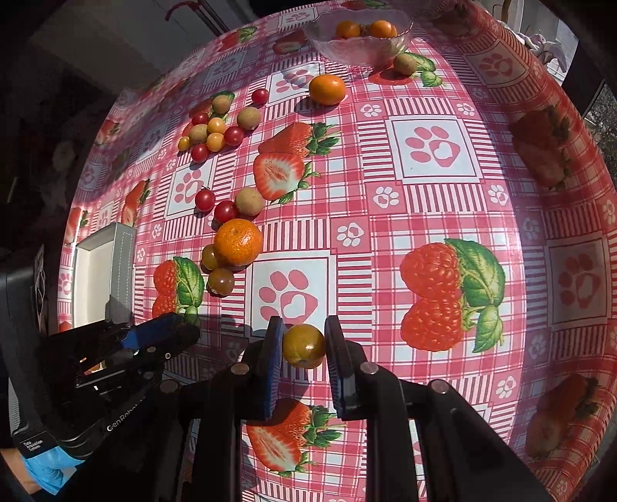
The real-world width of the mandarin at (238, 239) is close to 37mm.
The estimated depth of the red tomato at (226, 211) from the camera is 197mm.
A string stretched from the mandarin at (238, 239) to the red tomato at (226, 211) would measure 43mm.
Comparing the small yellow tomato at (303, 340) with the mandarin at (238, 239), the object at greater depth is the mandarin.
